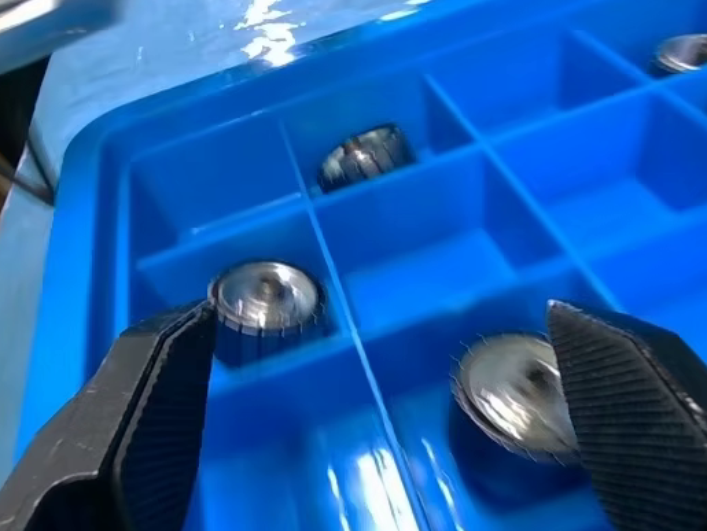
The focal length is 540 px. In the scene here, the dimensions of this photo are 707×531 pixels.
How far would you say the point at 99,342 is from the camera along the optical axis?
0.403 feet

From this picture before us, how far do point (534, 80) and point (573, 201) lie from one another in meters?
0.052

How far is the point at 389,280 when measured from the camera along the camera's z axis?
173mm

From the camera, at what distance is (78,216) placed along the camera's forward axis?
147 millimetres

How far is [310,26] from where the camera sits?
1.049ft

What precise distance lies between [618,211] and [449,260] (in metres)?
0.056

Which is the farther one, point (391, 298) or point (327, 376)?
point (391, 298)

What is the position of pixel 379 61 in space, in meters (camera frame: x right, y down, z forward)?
(0.009, -0.070, 0.187)

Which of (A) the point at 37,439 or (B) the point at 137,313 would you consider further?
(B) the point at 137,313

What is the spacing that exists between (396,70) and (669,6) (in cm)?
10.3

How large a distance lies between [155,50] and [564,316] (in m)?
0.327

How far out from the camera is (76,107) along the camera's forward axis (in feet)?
0.999

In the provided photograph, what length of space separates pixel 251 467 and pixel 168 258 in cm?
6.2

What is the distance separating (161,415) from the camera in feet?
0.226

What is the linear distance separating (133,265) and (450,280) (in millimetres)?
95

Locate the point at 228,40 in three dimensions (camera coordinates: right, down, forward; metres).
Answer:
(-0.077, -0.139, 0.328)

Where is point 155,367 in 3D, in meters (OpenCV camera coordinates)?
(-0.027, 0.014, 0.071)

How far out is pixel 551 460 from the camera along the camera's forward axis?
10.7 centimetres

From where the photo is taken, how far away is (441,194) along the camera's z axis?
168 mm

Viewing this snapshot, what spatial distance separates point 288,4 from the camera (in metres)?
0.346

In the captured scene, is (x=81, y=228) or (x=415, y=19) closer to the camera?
(x=81, y=228)

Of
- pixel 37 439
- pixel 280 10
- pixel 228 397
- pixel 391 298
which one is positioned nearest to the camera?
pixel 37 439

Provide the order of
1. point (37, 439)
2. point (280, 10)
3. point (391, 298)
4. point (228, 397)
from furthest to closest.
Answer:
point (280, 10) > point (391, 298) > point (228, 397) > point (37, 439)
